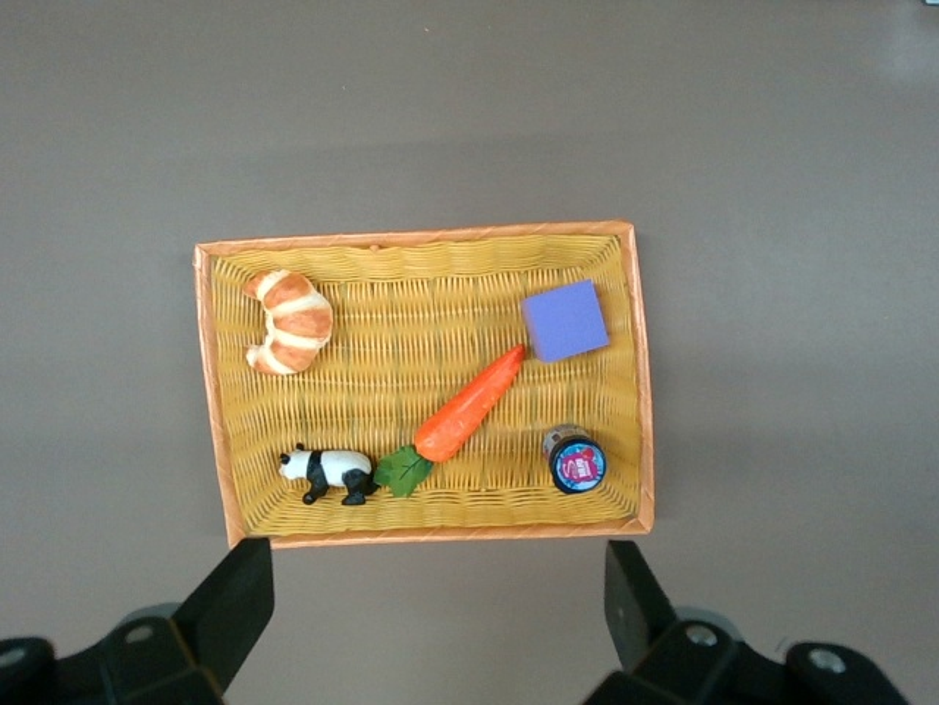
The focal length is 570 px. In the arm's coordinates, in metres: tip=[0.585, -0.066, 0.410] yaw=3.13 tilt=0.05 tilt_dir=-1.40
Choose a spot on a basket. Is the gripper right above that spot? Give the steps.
Basket: pixel (426, 301)
Going straight down, the gripper lands at: (468, 410)
Error right in the picture ≈ -0.041 m
Error up in the picture ≈ 0.106 m
Picture right, in the arm's axes = (cos(yaw), sin(yaw)) = (cos(3.13), sin(3.13)) = (-1.000, 0.012)
Picture up, in the arm's axes = (-sin(yaw), cos(yaw)) = (-0.012, -1.000)
Move = error right × picture right + error up × picture up = -0.041 × (-1.000, 0.012) + 0.106 × (-0.012, -1.000) = (0.040, -0.106) m
Goal = tip + move = (0.585, -0.066) + (0.040, -0.106) = (0.625, -0.172) m
Distance to move = √(0.040² + (-0.106)²) = 0.113 m
Lined up (within 0.02 m)? 0.113 ≥ 0.02, so no
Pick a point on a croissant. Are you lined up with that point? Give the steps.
Croissant: pixel (298, 315)
Going straight down, the gripper lands at: (468, 410)
Error right in the picture ≈ -0.153 m
Error up in the picture ≈ 0.092 m
Picture right, in the arm's axes = (cos(yaw), sin(yaw)) = (cos(3.13), sin(3.13)) = (-1.000, 0.012)
Picture up, in the arm's axes = (-sin(yaw), cos(yaw)) = (-0.012, -1.000)
Move = error right × picture right + error up × picture up = -0.153 × (-1.000, 0.012) + 0.092 × (-0.012, -1.000) = (0.152, -0.094) m
Goal = tip + move = (0.585, -0.066) + (0.152, -0.094) = (0.737, -0.160) m
Distance to move = √(0.152² + (-0.094)²) = 0.179 m
Lined up (within 0.02 m)? 0.179 ≥ 0.02, so no
